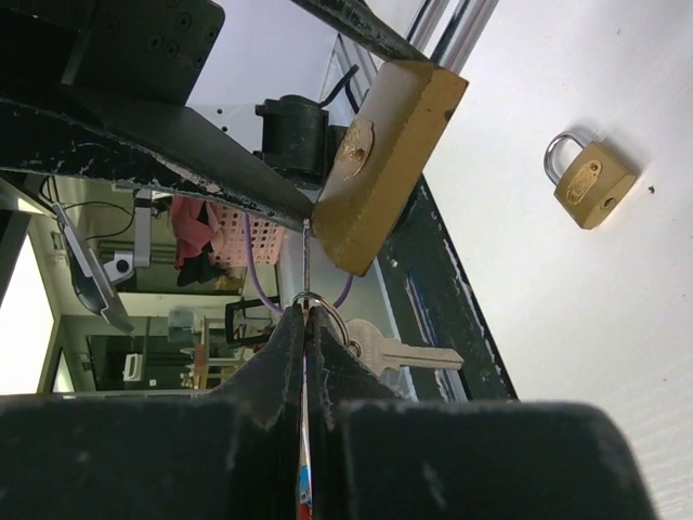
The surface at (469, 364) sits 36.6 cm from the camera.
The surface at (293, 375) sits 8.8 cm from the camera.
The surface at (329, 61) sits 78.0 cm from the camera.
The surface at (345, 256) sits 11.4 cm from the camera.
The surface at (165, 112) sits 15.4 cm from the camera.
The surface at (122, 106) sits 13.5 cm from the camera.
